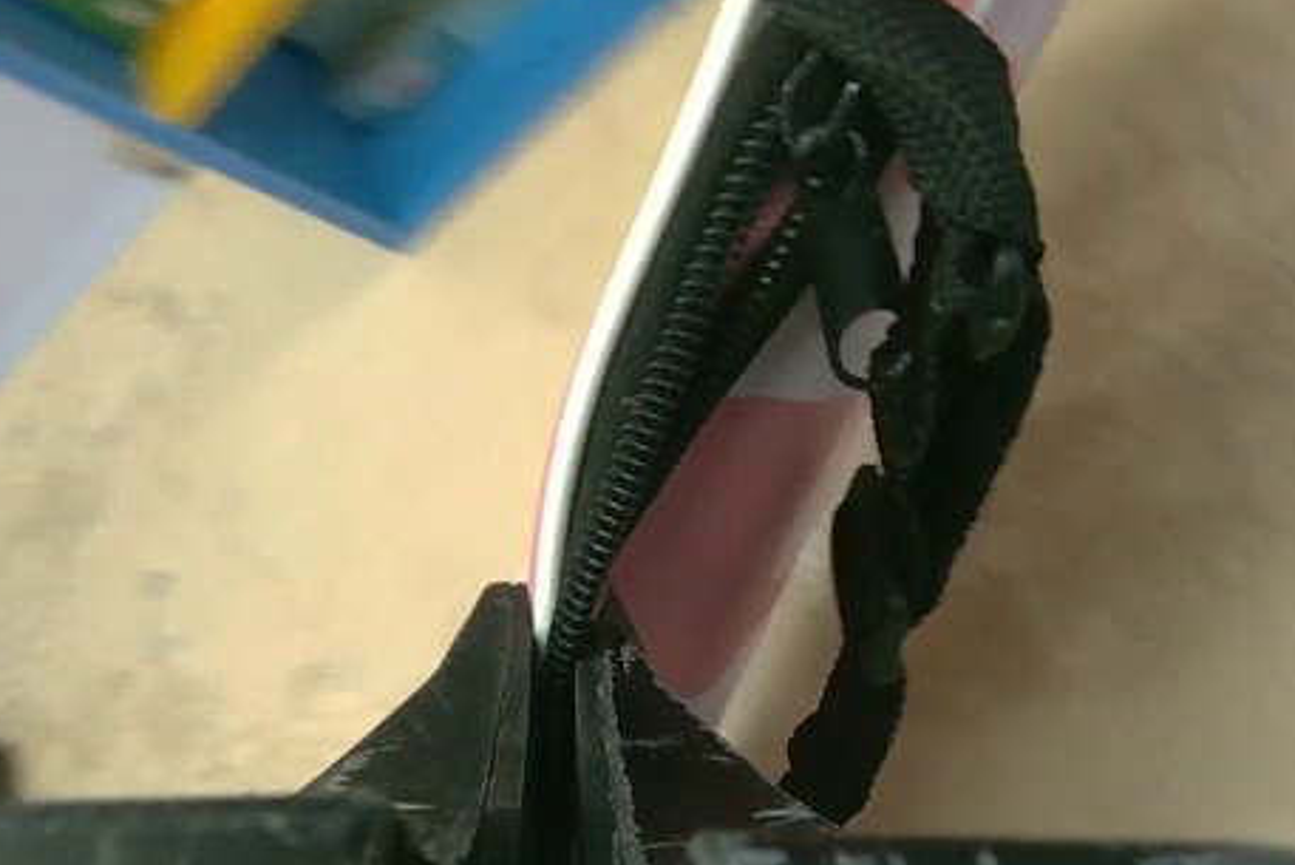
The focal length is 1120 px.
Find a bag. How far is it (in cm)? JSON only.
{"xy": [831, 259], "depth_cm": 11.8}
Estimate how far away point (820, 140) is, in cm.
11.2
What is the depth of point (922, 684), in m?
0.34
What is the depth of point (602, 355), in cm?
11.6
